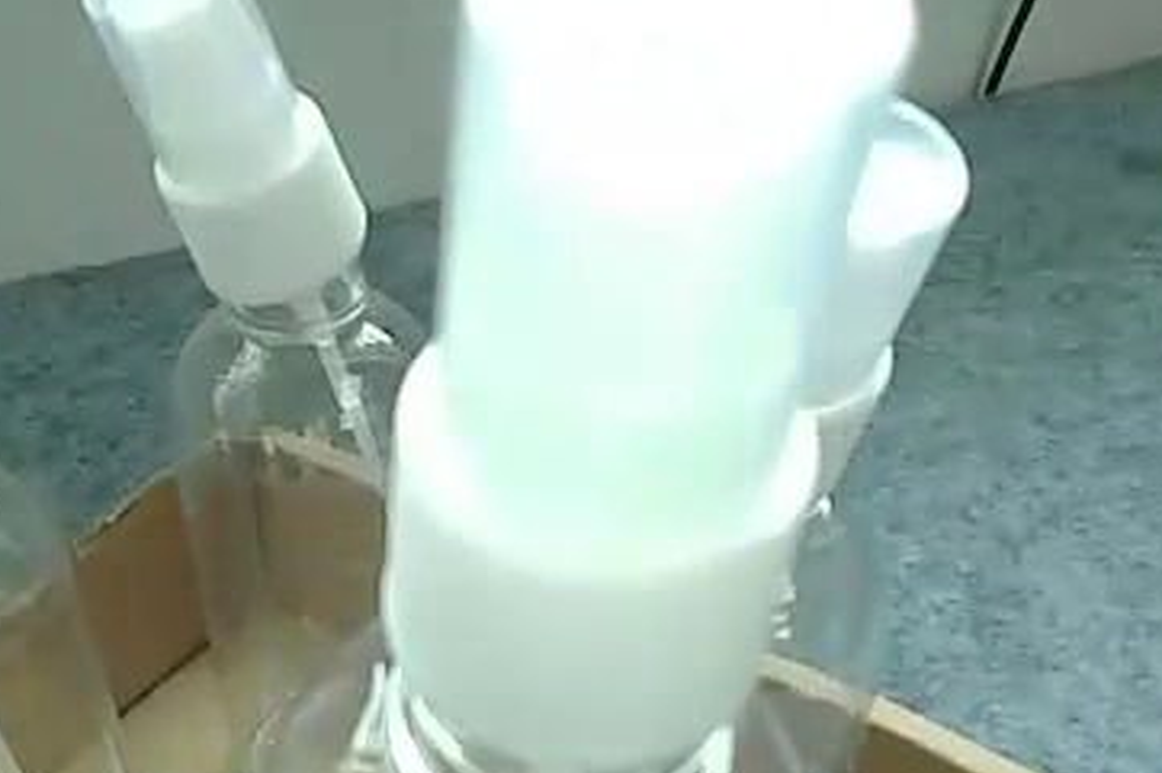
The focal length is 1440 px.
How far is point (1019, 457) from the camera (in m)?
0.323
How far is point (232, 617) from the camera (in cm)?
21.8
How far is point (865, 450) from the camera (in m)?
0.326
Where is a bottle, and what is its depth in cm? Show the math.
Pixel: (290, 376)
Opposite edges: (185, 350), (402, 308)
Apparent size = √((402 - 185)² + (350 - 308)²) = 221 px
Real size ≈ 3.1 cm
Distance from the camera = focal length × real size / apparent size = 1440 × 3.1 / 221 = 20.2 cm
